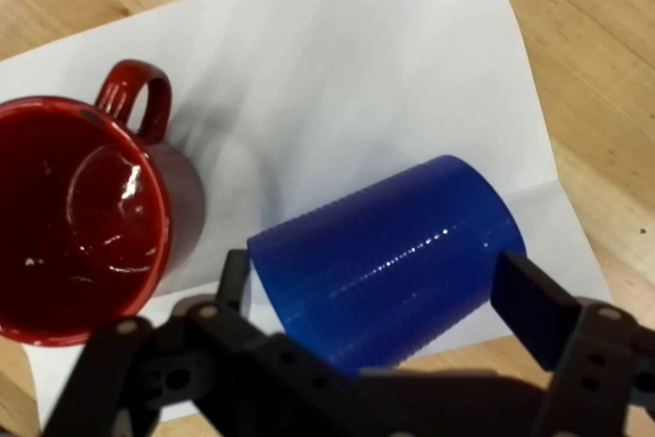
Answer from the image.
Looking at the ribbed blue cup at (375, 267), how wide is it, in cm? ~6.4 cm
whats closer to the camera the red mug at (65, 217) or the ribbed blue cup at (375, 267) The ribbed blue cup
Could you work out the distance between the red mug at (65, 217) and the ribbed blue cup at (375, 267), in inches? ~6.6 in
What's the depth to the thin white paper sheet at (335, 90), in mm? ~231 mm
